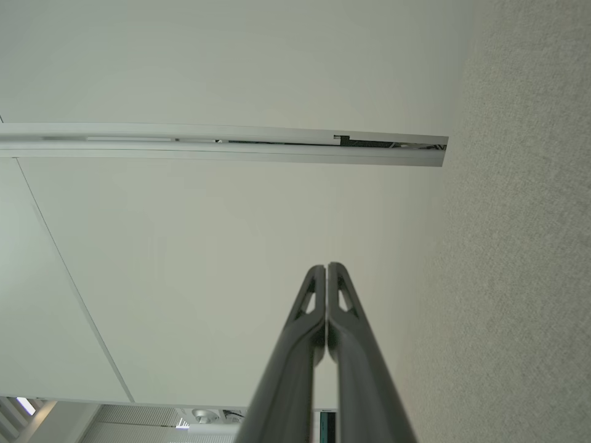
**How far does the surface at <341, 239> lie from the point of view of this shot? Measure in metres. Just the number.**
0.685

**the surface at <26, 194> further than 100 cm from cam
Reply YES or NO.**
NO

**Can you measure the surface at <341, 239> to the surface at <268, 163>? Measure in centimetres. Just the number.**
23.2

